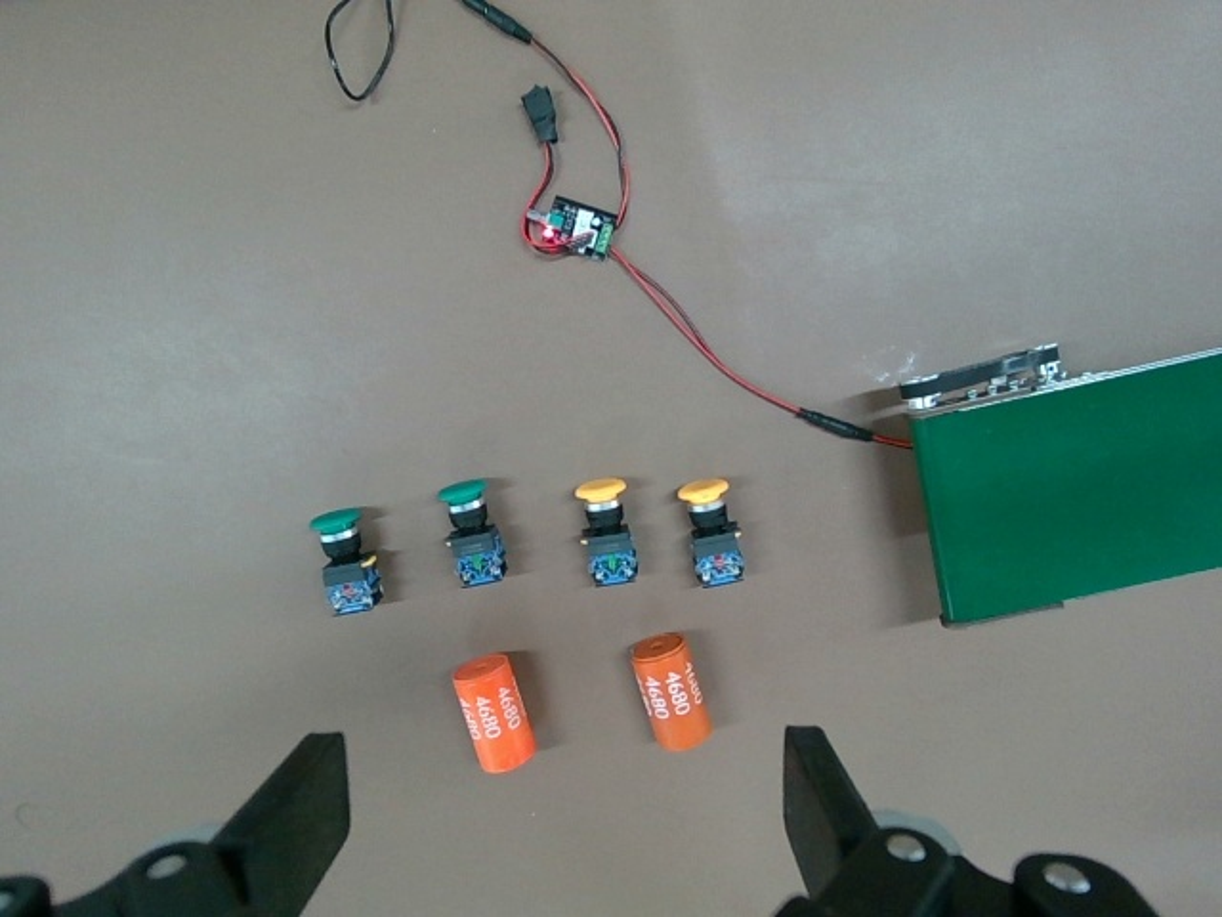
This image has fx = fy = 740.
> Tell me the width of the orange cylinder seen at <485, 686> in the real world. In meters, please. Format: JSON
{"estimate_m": 0.045}
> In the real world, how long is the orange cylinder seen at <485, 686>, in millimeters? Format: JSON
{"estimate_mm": 88}
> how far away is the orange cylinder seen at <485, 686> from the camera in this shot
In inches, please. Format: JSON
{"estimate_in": 22.3}
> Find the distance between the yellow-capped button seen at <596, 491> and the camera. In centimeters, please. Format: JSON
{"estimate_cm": 55.4}
